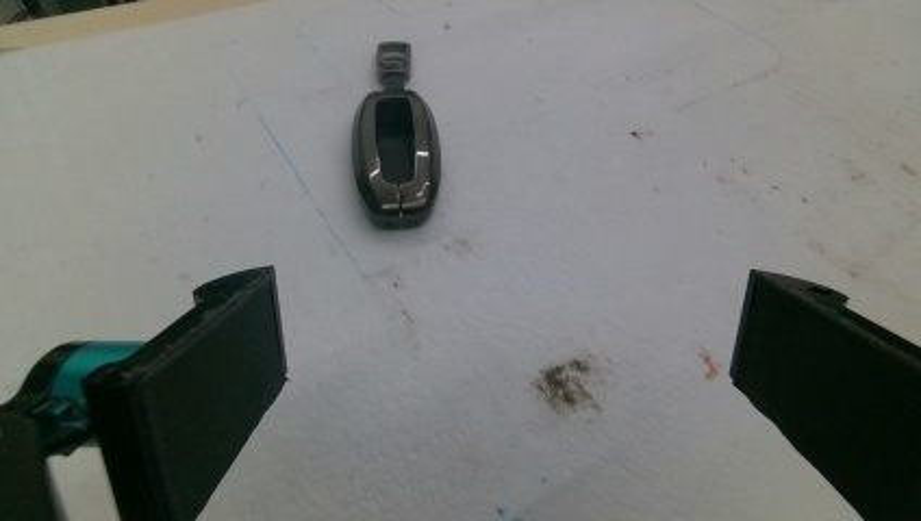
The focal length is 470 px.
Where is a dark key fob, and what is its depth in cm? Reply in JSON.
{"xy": [394, 133], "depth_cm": 22.4}
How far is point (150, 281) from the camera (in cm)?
18.5
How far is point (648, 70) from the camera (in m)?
0.302
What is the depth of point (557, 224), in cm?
21.4
